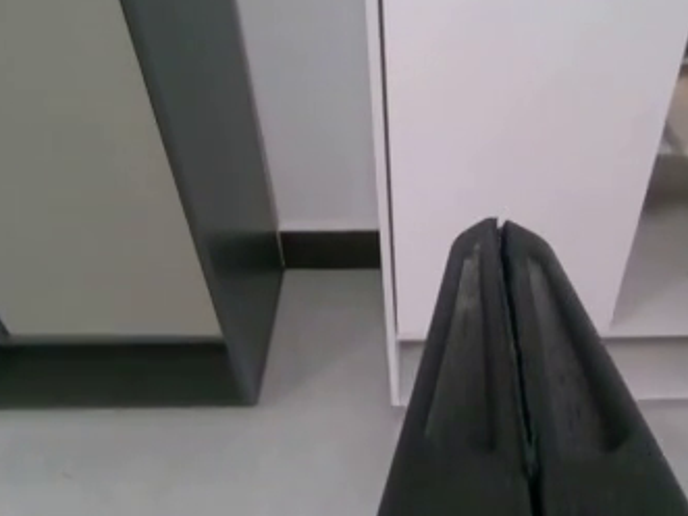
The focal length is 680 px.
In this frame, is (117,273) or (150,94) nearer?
(150,94)

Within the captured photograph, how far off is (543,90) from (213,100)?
32.3cm

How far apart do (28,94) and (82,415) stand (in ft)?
1.419

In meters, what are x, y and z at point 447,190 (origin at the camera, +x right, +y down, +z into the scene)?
(0.090, -0.058, 0.592)

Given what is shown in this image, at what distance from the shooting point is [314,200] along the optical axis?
94.8cm

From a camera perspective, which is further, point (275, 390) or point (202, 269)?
point (275, 390)

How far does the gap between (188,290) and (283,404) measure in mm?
223

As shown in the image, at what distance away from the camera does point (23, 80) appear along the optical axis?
0.557 metres

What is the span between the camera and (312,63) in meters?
0.809

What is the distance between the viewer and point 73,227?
65.7cm

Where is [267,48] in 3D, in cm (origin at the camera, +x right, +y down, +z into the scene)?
(-8.5, -23.6, 80.4)

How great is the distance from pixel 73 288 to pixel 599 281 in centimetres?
51.6

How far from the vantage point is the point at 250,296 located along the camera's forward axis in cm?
81.9

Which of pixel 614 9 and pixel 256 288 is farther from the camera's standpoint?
pixel 256 288

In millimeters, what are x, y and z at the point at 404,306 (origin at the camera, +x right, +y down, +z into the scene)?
(61, 50, 698)

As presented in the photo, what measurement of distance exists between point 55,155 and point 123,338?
0.230 meters

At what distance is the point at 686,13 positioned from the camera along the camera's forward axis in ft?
1.548

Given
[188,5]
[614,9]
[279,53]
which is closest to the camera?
[614,9]

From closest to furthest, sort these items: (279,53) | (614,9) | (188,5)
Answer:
(614,9), (188,5), (279,53)

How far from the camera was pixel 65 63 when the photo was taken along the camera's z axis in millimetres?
542

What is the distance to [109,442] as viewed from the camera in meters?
0.832

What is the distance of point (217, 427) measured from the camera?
83.1cm

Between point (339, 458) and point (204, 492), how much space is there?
15.0cm
